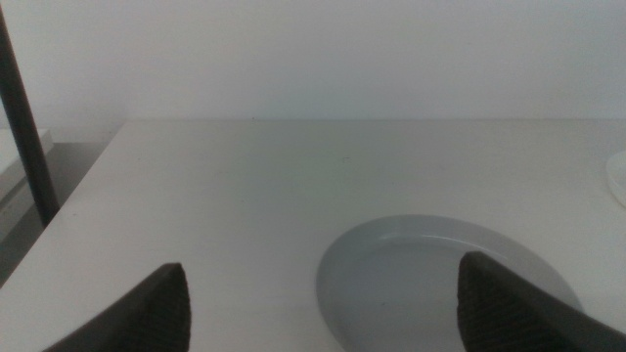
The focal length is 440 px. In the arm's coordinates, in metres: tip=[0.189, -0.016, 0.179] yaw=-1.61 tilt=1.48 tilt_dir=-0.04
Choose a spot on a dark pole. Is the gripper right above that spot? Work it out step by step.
Dark pole: pixel (12, 86)
Where the gripper would land: below the image
Offset right in the image ~ -0.246 m
Offset up in the image ~ 0.264 m
Image right, in the arm's axes = (cos(yaw), sin(yaw)) = (cos(-1.61), sin(-1.61)) = (-0.039, -0.999)
Image up, in the arm's axes = (-sin(yaw), cos(yaw)) = (0.999, -0.039)
Move = offset right * image right + offset up * image up = -0.246 * (-0.039, -0.999) + 0.264 * (0.999, -0.039) = (0.273, 0.235) m
Target = tip + move = (0.189, -0.016) + (0.273, 0.235) = (0.462, 0.219) m
Distance to move = sqrt(0.273**2 + 0.235**2) = 0.360 m
Lined up (within 0.02 m)? 0.360 >= 0.02, so no
